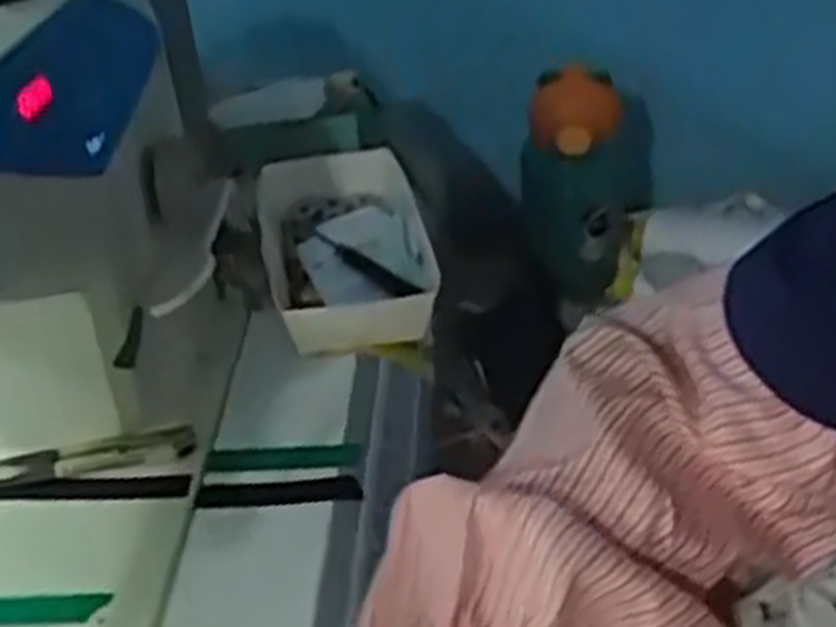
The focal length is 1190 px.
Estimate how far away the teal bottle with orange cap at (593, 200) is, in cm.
100.6
